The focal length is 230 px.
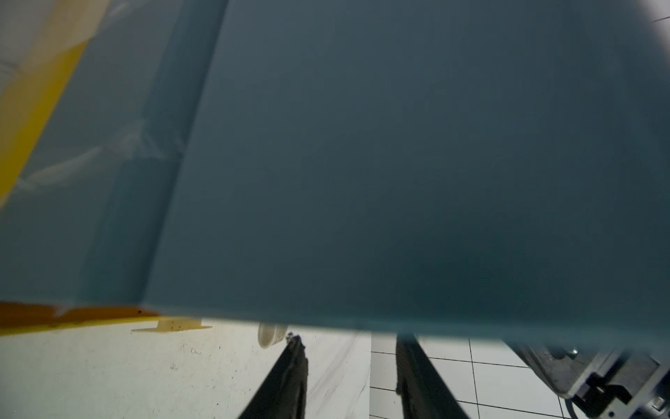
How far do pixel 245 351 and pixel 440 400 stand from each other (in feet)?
0.825

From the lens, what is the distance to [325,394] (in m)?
0.409

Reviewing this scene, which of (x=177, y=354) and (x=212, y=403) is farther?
(x=212, y=403)

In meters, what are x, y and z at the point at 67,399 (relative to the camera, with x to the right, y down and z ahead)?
(-0.154, 0.098, 0.130)

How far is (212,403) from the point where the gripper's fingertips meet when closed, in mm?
200

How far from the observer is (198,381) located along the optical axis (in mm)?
200

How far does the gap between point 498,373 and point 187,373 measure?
686 mm

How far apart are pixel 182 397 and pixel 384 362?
604mm

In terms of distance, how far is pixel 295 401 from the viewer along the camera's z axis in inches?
3.02

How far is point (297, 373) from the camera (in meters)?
0.075

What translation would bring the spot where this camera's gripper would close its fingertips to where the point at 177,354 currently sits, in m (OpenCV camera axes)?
(-0.133, 0.057, 0.091)

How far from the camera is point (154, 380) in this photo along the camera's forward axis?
0.170 metres

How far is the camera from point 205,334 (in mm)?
210

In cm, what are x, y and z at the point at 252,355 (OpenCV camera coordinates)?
(-10.2, 15.2, 26.1)

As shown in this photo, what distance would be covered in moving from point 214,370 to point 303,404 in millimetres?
177

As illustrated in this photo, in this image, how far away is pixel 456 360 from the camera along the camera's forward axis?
61.5 centimetres

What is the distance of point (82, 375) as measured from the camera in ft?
0.447

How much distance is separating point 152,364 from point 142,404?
0.022 meters

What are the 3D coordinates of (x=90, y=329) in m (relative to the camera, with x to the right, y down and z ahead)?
(-0.153, 0.067, 0.141)

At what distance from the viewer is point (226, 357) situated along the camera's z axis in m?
0.229
